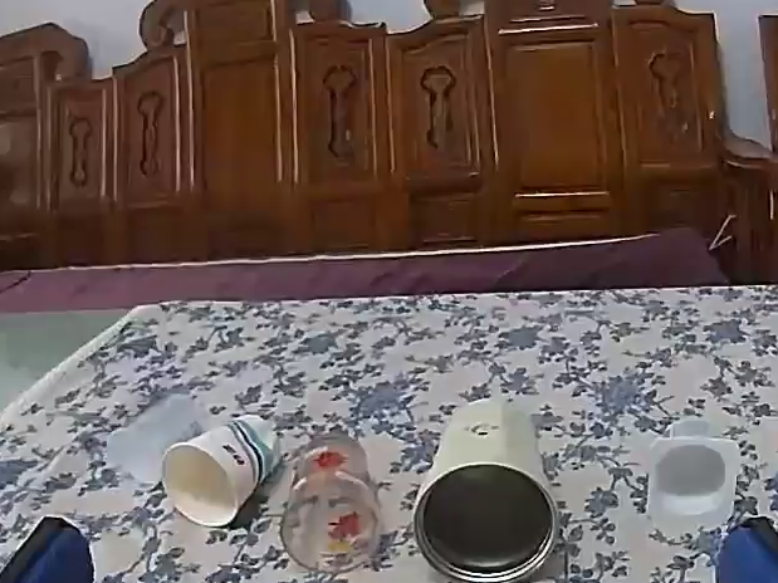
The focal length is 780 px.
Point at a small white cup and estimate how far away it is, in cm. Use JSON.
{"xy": [216, 473], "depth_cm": 56.0}
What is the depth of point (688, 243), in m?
1.43
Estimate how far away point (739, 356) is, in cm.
75.0
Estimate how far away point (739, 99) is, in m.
1.53
